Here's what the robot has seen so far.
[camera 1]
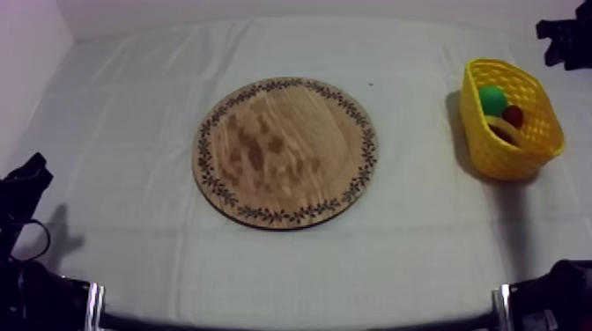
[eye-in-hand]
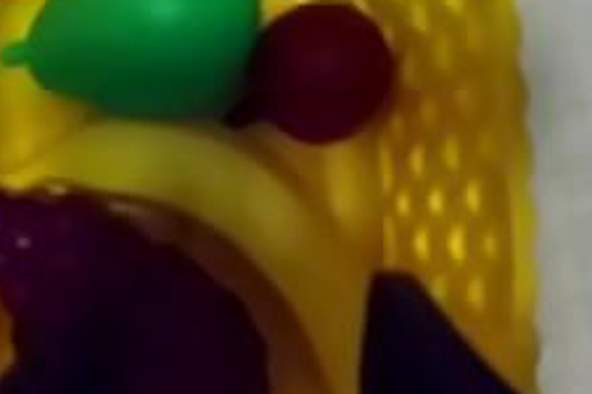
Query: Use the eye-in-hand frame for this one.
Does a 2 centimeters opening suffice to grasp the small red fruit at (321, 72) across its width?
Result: Nope.
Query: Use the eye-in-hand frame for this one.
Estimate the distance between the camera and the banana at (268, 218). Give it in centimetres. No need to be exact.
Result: 32 centimeters.
